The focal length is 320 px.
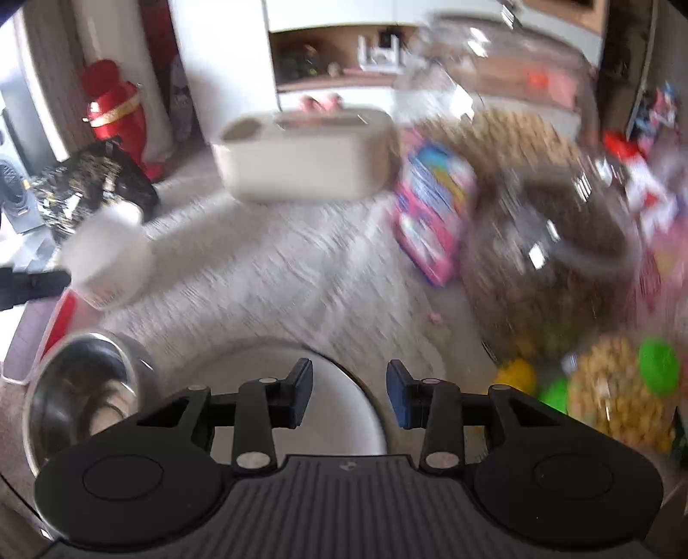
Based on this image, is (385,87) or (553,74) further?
(385,87)

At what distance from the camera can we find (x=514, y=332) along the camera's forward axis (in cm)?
22.7

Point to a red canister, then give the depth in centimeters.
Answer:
[116, 112], 94.4 centimeters

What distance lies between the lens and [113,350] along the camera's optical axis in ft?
0.776

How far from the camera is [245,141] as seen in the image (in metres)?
0.364

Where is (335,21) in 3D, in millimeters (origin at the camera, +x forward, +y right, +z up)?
(1067, -60, 1214)

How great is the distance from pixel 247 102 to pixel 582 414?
172.0 cm

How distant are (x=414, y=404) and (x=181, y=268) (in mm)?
371

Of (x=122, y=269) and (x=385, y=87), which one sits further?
(x=385, y=87)

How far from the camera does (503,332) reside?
237 millimetres

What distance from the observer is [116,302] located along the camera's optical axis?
0.320m

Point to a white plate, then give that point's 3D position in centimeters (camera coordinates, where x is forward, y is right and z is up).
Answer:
(327, 413), at (25.2, -1.7, -10.2)

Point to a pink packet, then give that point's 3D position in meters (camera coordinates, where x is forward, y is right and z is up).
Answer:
[434, 211], at (0.319, 0.090, 0.082)

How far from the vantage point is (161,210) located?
460 millimetres

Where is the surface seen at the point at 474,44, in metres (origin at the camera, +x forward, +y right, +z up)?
(0.250, 0.136, 0.265)

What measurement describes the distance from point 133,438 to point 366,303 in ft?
0.908

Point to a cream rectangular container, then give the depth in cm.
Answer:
(301, 155), 36.8 cm

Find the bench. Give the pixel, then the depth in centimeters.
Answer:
[267,275], 35.4 centimeters

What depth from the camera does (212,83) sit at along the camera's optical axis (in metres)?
1.259

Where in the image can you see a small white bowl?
[108,258]

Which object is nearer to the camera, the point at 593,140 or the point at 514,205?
the point at 514,205

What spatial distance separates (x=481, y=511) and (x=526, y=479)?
1.2 centimetres

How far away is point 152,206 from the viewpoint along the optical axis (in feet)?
1.465
